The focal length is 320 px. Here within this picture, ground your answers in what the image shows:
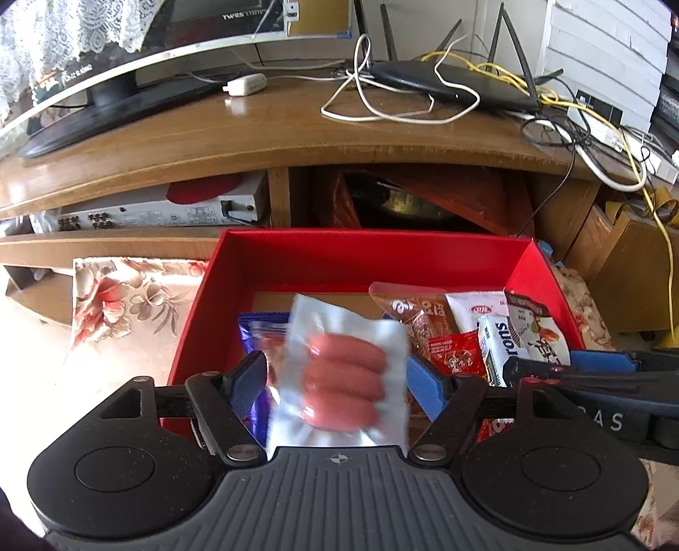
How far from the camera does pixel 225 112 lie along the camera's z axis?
0.309 m

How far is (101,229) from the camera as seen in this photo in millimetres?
320

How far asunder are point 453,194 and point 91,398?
43.8cm

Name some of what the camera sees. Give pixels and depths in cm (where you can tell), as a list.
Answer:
- clear orange-brown bag (416, 318)
- blue-wrapped snack (255, 335): 18.4 cm
- wooden TV stand (255, 136): 25.0 cm
- black router (450, 76): 33.9 cm
- monitor (98, 85)
- red box (365, 254): 26.6 cm

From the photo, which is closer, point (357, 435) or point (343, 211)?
point (357, 435)

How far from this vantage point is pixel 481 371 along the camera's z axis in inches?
7.45

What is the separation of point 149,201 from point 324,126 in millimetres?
208

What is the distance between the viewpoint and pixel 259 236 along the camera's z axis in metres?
0.256

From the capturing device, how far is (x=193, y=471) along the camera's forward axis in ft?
0.166

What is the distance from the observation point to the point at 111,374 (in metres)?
0.225

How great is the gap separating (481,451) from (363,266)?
0.743 feet

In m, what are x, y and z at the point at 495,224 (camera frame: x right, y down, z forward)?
(0.195, -0.076, 0.357)

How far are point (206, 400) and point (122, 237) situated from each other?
0.941 ft

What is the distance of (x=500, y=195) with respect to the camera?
38.6 cm

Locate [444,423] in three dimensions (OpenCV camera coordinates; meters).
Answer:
(0.026, 0.034, 0.070)

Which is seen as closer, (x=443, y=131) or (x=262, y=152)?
(x=262, y=152)

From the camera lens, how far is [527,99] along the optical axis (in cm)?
32.5

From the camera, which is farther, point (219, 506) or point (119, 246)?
point (119, 246)
